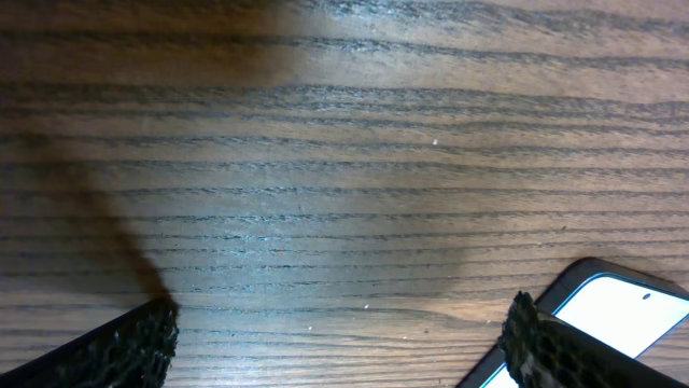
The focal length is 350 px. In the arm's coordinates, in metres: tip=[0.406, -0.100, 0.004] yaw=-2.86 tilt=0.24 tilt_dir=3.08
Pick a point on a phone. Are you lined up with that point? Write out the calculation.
Phone: at (622, 306)
Where the gripper would land: (333, 287)
Error right in the picture ~ 0.114 m
Error up in the picture ~ -0.029 m
Picture right, in the arm's axes = (cos(yaw), sin(yaw)) = (cos(-2.86), sin(-2.86)) = (-0.961, -0.278)
Picture up, in the arm's axes = (-sin(yaw), cos(yaw)) = (0.278, -0.961)
Move = error right * picture right + error up * picture up = 0.114 * (-0.961, -0.278) + (-0.029) * (0.278, -0.961) = (-0.118, -0.004) m
Target = tip + move = (0.406, -0.100) + (-0.118, -0.004) = (0.288, -0.104) m
Length of the move = sqrt((-0.118)**2 + (-0.004)**2) = 0.118 m
Lined up (within 0.02 m)? 0.118 >= 0.02, so no
